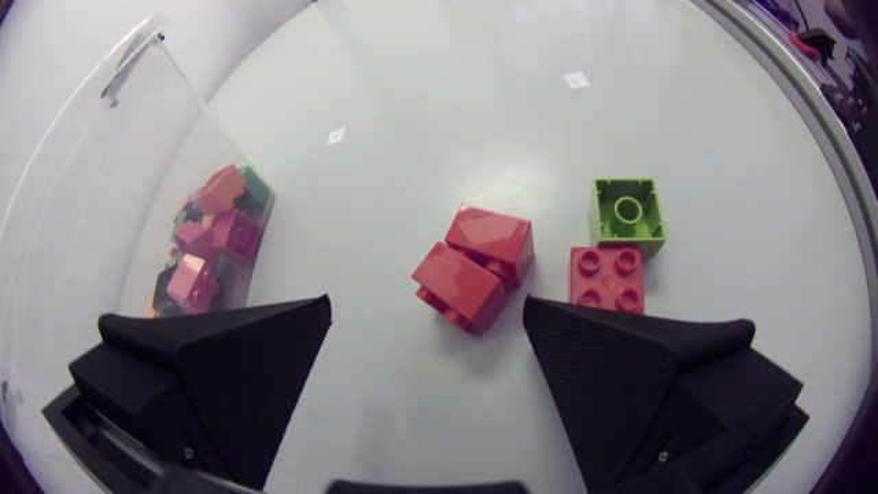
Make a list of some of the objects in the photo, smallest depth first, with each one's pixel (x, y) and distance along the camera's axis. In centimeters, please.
red toy brick: [601, 277], 10.9 cm
red toy brick: [468, 295], 11.3 cm
red toy brick: [501, 244], 12.0 cm
green toy brick: [626, 210], 12.0 cm
pink toy brick: [192, 287], 14.9 cm
pink toy brick: [191, 238], 15.3 cm
pink toy brick: [218, 194], 17.9 cm
white paper square: [576, 80], 18.8 cm
pink toy brick: [238, 238], 19.4 cm
green toy brick: [254, 185], 21.6 cm

